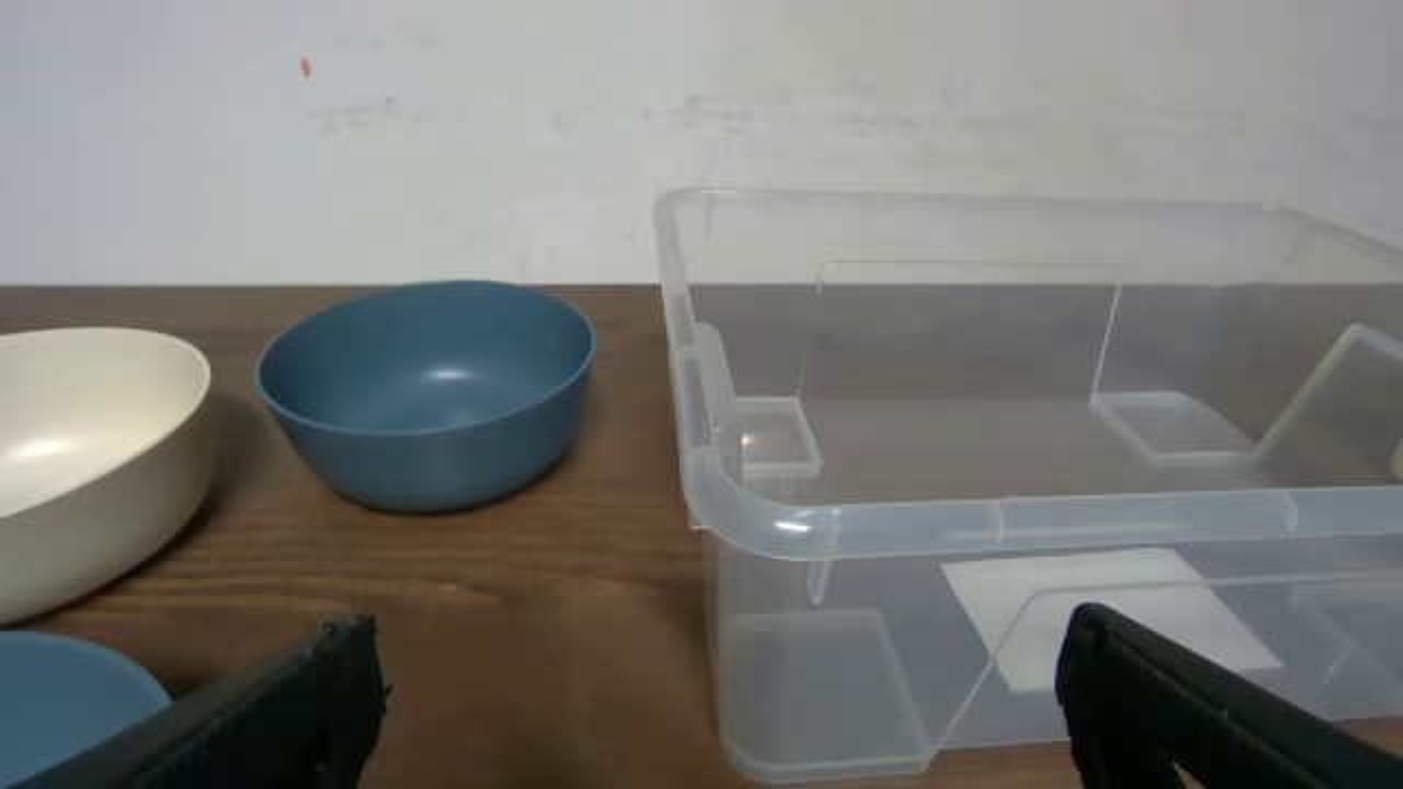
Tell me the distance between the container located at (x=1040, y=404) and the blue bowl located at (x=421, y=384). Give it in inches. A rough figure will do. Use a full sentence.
Measured point to point, the container located at (x=1040, y=404) and the blue bowl located at (x=421, y=384) are 15 inches apart.

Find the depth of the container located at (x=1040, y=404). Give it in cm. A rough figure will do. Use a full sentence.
The z-distance from the camera to the container located at (x=1040, y=404) is 46 centimetres.

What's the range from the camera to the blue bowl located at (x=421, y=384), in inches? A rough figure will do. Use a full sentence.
The distance from the camera to the blue bowl located at (x=421, y=384) is 17 inches.

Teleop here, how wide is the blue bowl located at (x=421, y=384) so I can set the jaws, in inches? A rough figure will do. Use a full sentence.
The real-world width of the blue bowl located at (x=421, y=384) is close to 5 inches.

